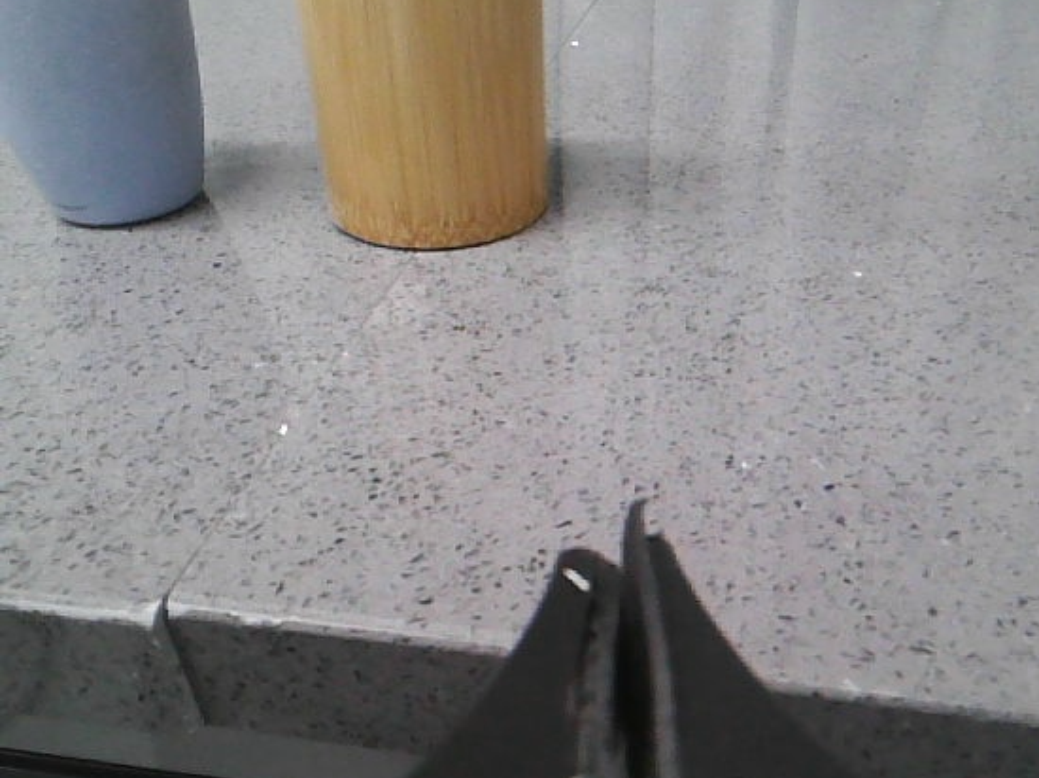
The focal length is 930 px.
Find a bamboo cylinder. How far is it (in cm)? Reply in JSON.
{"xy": [418, 84], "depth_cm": 28.6}
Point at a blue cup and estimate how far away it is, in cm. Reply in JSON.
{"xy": [101, 72], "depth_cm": 30.0}
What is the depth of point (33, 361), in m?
0.261
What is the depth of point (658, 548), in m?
0.113
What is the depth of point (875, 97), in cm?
45.5
